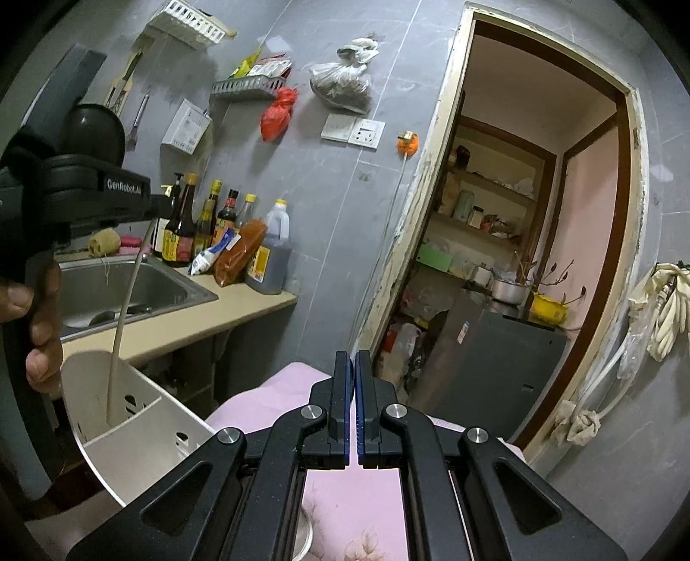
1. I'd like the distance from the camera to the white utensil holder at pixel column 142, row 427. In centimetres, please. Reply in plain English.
Seen from the camera, the white utensil holder at pixel column 142, row 427 lies at a depth of 11.7 cm.
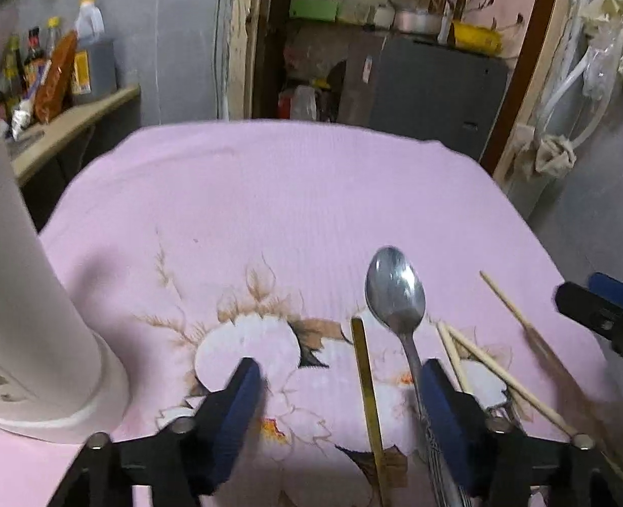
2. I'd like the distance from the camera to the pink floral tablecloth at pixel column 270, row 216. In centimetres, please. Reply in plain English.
Seen from the camera, the pink floral tablecloth at pixel column 270, row 216 lies at a depth of 22.4 cm.
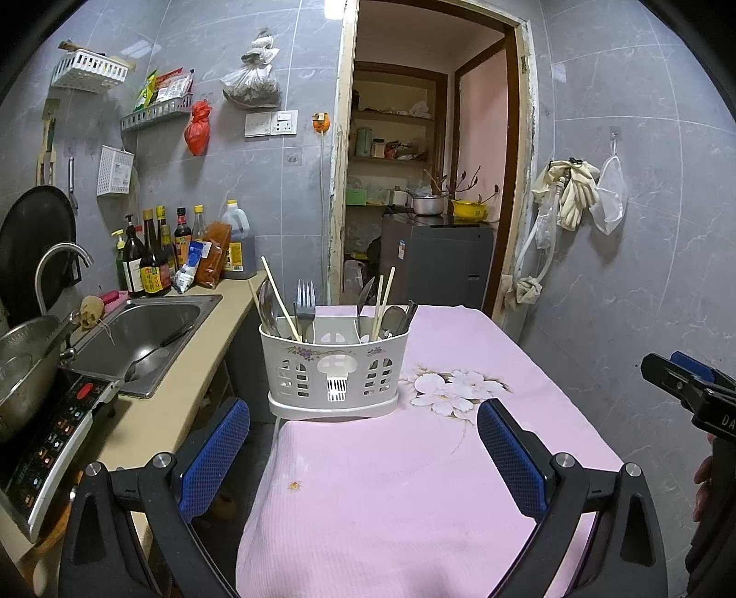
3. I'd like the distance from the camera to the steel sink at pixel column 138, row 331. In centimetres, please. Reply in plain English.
Seen from the camera, the steel sink at pixel column 138, row 331 lies at a depth of 64.4 cm.
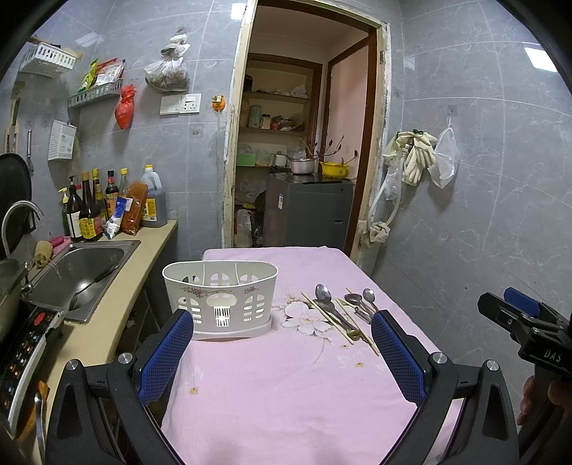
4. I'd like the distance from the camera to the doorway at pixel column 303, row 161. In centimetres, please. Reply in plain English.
Seen from the camera, the doorway at pixel column 303, row 161 lies at a depth of 157.3 cm.
